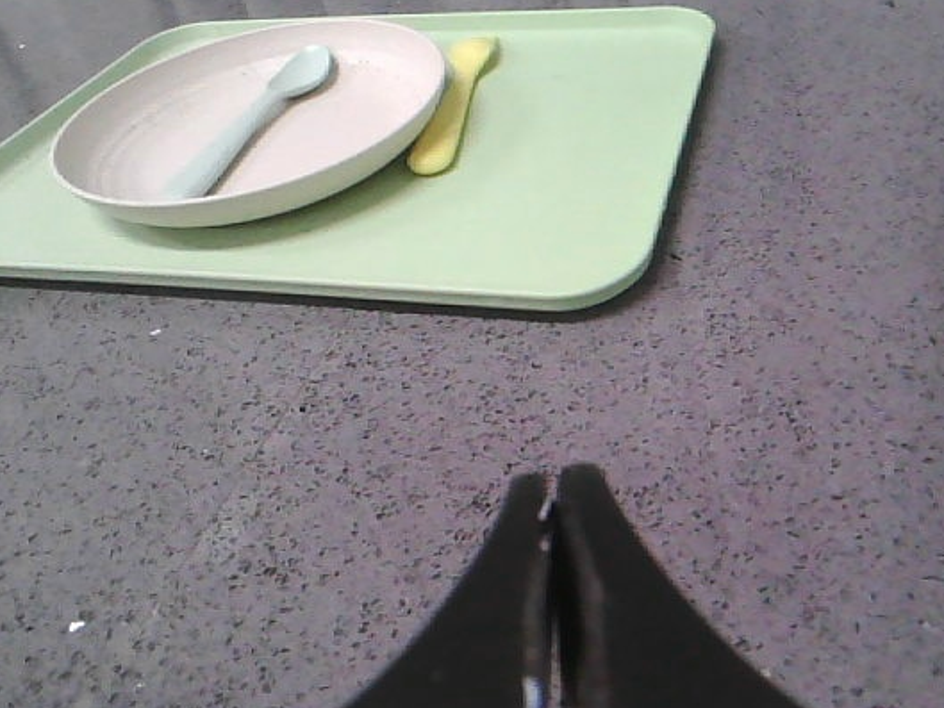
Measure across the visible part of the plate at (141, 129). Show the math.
Real span ~ 18.8 cm
Opposite edges: (55, 175), (443, 78)
Apparent span = sqrt((443 - 55)**2 + (175 - 78)**2) = 400 px
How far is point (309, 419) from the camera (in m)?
0.305
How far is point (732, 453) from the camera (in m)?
0.269
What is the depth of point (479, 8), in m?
0.593
